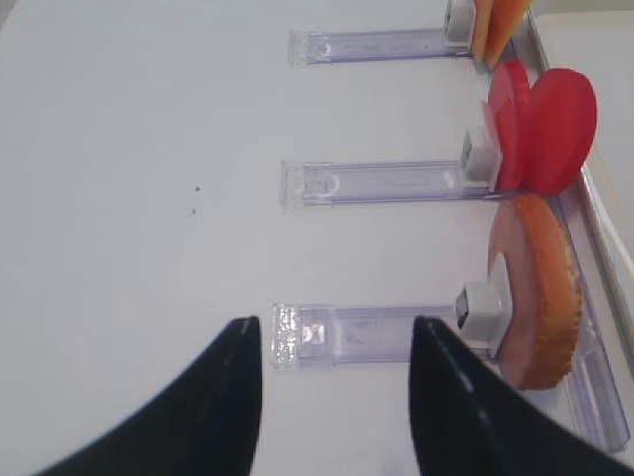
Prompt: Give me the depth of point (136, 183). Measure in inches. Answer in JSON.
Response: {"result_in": 16.3}

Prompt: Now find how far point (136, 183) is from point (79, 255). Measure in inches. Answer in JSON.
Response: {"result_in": 2.6}

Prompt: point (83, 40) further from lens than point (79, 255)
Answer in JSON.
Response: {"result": true}

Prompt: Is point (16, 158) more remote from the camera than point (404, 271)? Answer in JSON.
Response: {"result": true}

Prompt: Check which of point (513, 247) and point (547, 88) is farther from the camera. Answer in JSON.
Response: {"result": "point (547, 88)"}

